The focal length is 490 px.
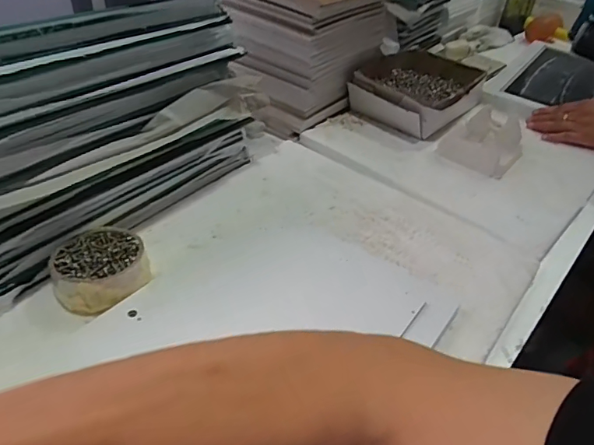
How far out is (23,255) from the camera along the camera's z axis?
1.603 feet

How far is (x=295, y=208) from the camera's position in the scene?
0.64 meters

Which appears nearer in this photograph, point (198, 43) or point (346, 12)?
point (198, 43)

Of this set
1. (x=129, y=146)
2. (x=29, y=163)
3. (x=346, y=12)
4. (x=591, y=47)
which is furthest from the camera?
(x=591, y=47)

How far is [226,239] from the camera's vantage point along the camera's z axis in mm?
576

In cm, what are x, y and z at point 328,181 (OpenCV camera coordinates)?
(4.4, -5.6, 67.5)

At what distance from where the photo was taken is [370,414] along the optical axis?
0.21 meters

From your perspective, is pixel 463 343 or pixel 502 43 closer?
pixel 463 343

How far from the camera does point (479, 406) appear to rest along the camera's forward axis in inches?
7.67

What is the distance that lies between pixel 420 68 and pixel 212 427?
0.91m

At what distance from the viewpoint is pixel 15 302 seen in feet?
1.61

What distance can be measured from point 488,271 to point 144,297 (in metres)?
0.38

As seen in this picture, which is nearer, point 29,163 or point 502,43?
point 29,163

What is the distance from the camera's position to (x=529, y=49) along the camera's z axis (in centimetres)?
124.0

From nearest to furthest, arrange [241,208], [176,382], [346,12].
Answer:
[176,382] < [241,208] < [346,12]

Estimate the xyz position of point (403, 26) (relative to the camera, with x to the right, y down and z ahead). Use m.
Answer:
(0.213, -0.392, 0.972)

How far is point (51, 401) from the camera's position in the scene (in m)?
0.20

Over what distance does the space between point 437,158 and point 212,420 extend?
634 millimetres

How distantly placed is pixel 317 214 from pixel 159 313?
0.25m

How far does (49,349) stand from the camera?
0.43 meters

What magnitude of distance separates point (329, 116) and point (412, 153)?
6.59 inches

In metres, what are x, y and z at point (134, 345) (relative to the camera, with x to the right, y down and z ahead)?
(-0.138, 0.105, 0.433)

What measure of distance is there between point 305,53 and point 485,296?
434mm
